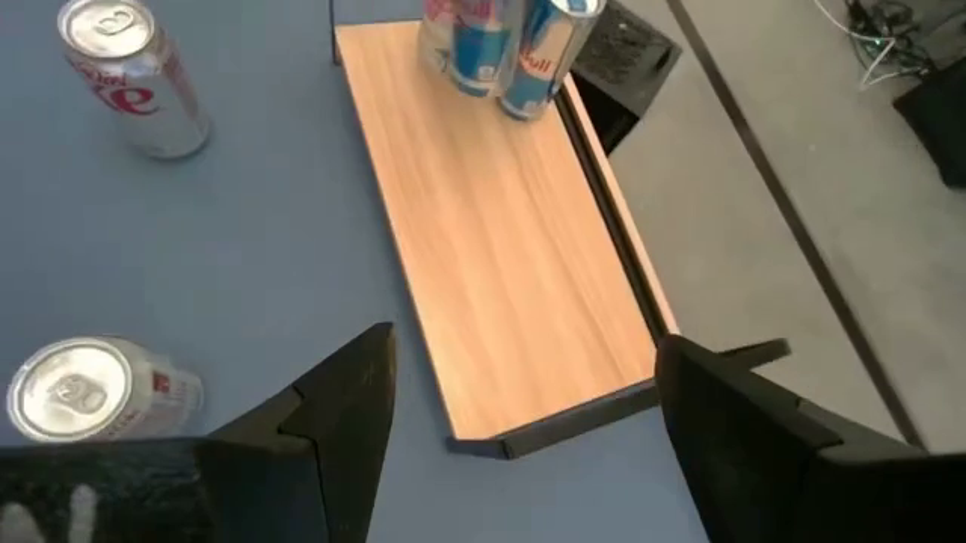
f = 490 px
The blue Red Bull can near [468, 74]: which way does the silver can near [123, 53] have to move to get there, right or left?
right
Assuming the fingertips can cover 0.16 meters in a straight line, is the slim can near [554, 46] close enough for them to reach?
nope
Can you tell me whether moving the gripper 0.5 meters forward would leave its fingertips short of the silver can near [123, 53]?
nope
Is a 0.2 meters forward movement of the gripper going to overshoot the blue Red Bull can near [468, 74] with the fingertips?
nope
